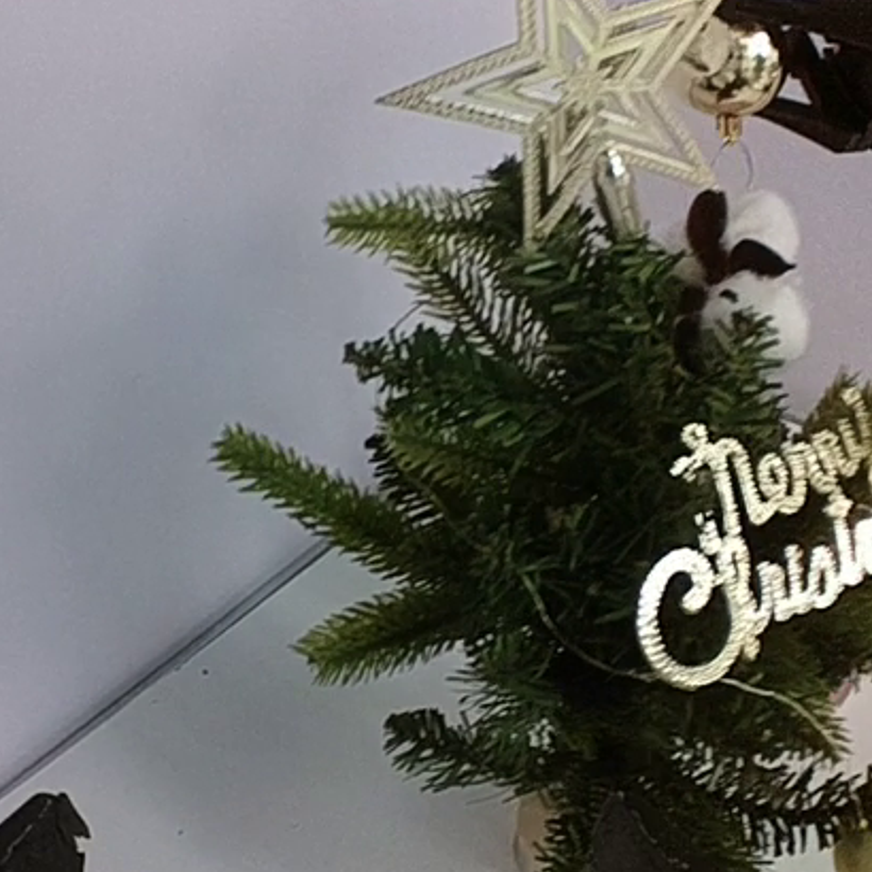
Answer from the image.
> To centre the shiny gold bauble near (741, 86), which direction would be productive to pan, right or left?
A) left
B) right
B)
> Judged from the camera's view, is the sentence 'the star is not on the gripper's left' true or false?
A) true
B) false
A)
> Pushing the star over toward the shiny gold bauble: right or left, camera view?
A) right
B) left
A)
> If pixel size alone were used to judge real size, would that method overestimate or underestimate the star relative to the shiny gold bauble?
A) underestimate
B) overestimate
B)
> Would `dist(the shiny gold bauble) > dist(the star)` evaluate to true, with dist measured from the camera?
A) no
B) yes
B)
